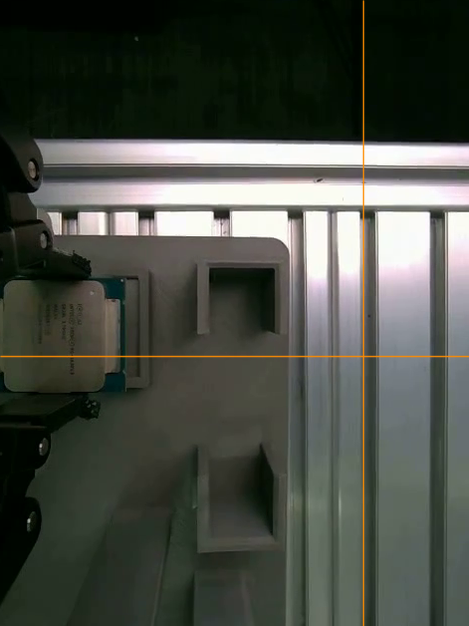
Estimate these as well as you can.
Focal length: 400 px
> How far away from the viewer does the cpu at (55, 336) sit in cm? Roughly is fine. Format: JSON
{"result_cm": 15}
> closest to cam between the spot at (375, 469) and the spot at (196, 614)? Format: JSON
{"result": "spot at (196, 614)"}
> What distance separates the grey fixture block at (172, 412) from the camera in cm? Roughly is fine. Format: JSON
{"result_cm": 20}
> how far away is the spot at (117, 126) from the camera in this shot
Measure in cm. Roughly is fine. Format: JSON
{"result_cm": 101}
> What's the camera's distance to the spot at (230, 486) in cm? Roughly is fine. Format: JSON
{"result_cm": 21}
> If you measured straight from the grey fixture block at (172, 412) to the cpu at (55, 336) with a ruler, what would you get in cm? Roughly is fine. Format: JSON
{"result_cm": 8}
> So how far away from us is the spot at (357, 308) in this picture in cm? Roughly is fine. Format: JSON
{"result_cm": 22}
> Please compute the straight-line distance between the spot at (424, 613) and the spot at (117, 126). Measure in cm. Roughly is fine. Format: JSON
{"result_cm": 110}
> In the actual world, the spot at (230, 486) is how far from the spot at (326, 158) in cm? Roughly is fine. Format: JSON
{"result_cm": 18}
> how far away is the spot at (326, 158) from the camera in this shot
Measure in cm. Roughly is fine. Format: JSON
{"result_cm": 21}
